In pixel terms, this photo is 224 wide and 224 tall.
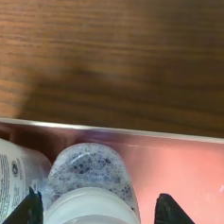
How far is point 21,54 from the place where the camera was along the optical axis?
277 mm

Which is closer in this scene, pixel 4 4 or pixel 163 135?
pixel 163 135

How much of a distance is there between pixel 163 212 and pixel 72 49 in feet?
0.711

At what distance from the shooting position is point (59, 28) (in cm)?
28.1

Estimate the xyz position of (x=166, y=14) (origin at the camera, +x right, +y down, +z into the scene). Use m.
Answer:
(0.050, -0.089, 0.282)

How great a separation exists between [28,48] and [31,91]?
0.133ft

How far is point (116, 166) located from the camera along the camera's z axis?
13.4 cm

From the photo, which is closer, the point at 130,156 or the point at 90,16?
the point at 130,156

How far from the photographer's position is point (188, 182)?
9.97 inches

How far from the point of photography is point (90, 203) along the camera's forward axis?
9.8cm

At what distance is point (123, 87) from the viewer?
270 millimetres

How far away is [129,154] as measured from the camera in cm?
25.8

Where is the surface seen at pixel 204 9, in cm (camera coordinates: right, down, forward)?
(8.5, -9.4, 28.2)

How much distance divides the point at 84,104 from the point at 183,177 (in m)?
0.103

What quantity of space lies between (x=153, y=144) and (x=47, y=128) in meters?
0.097

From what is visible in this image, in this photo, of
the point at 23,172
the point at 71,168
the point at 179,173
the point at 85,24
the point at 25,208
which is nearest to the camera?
the point at 25,208

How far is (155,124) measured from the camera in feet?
0.866

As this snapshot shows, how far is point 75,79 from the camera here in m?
0.272

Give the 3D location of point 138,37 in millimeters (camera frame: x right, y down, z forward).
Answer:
(24, -68, 278)

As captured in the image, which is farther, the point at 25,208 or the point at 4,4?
the point at 4,4

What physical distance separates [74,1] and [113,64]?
0.240 ft

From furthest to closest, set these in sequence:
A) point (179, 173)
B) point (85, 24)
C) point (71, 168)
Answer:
point (85, 24) → point (179, 173) → point (71, 168)

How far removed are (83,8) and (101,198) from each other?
221 millimetres
